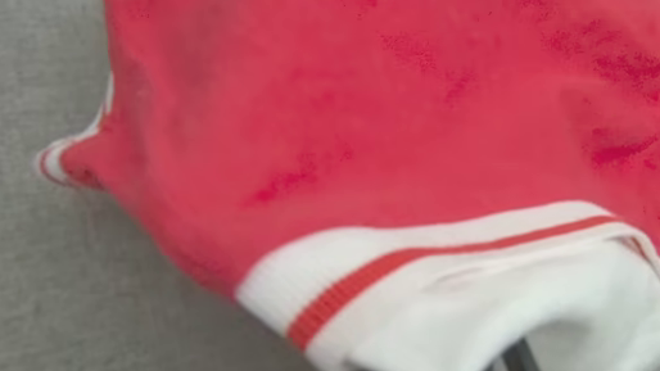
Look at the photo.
Q1. How far off is the point at column 541, row 123 from whoever took this picture? Tell me briefly.
A1. That's 7.5 in.

Q2. From the camera, how far is the point at column 41, row 102? Tell me briefly.
A2. The camera is 7.9 in from the point at column 41, row 102.

Q3. distance camera the point at column 638, row 186
Tell me briefly.
A3. Roughly 8.5 in.

Q4. In terms of distance from the camera, does the point at column 203, row 319 exceed the point at column 650, row 150?
A4. no

Q5. need distance the point at column 41, row 102 to the point at column 659, row 58
Tell me briefly.
A5. Estimated: 8.2 in.

